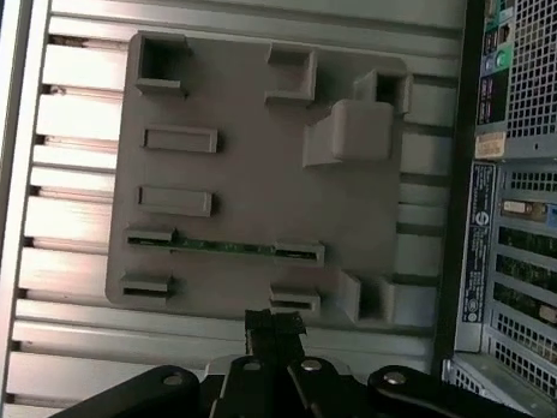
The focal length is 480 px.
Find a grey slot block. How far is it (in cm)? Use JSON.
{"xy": [185, 138], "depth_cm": 35.5}
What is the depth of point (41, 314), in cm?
36.4
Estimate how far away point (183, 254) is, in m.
0.360
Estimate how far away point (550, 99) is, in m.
0.283
